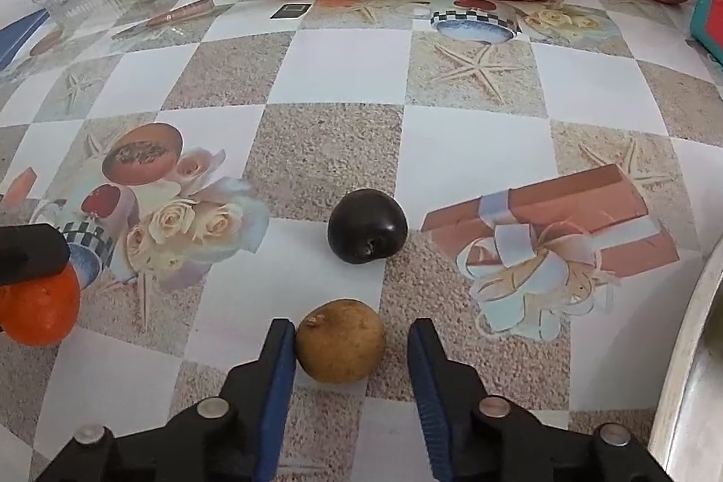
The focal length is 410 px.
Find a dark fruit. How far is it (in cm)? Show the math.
Pixel: (366, 225)
Endpoints: (327, 234), (404, 215)
Span in pixels = sqrt((404 - 327)^2 + (234 - 215)^2) = 79 px
True span ≈ 2.6 cm
Distance from the camera = focal length * true span / span in pixels = 410 * 2.6 / 79 = 13.5 cm
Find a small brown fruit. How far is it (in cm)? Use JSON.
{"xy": [340, 344], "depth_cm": 11.1}
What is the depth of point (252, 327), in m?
0.14
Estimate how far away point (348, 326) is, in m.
0.11
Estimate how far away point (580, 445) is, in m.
0.07
